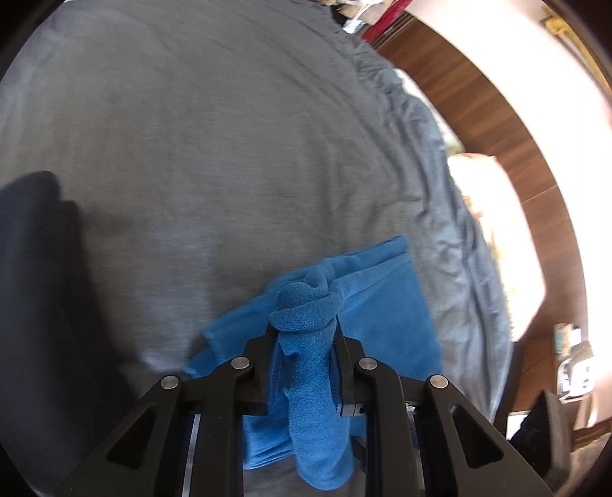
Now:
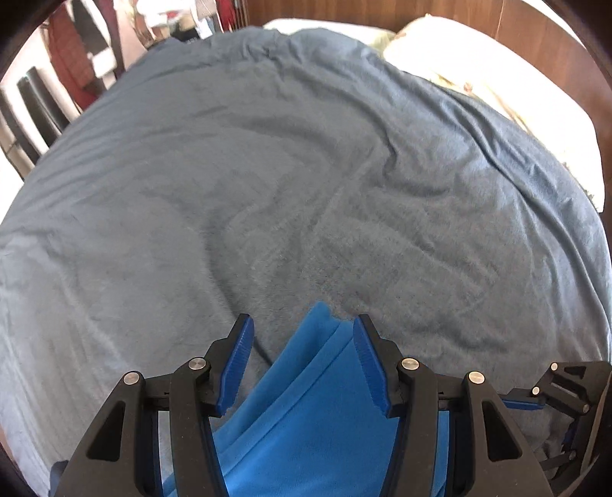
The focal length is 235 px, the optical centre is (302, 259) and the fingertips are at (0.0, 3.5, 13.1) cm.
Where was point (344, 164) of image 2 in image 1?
[403, 194]
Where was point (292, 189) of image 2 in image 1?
[374, 181]
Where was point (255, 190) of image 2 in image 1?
[359, 163]
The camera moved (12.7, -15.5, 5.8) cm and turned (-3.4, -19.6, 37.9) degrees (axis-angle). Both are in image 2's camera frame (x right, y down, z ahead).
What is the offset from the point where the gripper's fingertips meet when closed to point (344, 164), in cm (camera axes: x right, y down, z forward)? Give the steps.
Match in image 1: (403, 194)
Lens distortion: too large to triangulate
Depth by eye ≈ 25.3 cm
Right of the camera ≈ 4.8 cm
Down from the camera ≈ -10.9 cm
Offset = (right, down, depth) − fingertips = (4.8, -10.9, 25.3) − (0.0, 3.5, 13.1) = (4.8, -14.4, 12.2) cm
Would closing now pinch that exact spot? no
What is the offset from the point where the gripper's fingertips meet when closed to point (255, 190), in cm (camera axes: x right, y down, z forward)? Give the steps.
Match in image 1: (359, 163)
Lens distortion: small
Without the rotation = (359, 163) rotated by (3.4, 19.6, -37.9) degrees = (361, 92)
Shift in x = 361 − 255 = 106 px
Pixels from centre = 361 − 302 = 59 px
Depth = (focal length × move right − pixels from centre × move ahead) / shift = (235 × 12.7 − 59 × 5.8) / 106 = (2984.5 − 342.2) / 106 = 2642.3 / 106 = 24.9 cm
Right of the camera ≈ -5.3 cm
Down from the camera ≈ -7.7 cm
Offset = (right, down, depth) − fingertips = (-5.3, -7.7, 24.9) − (0.0, 3.5, 13.1) = (-5.3, -11.2, 11.8) cm
Would closing now pinch that exact spot? no
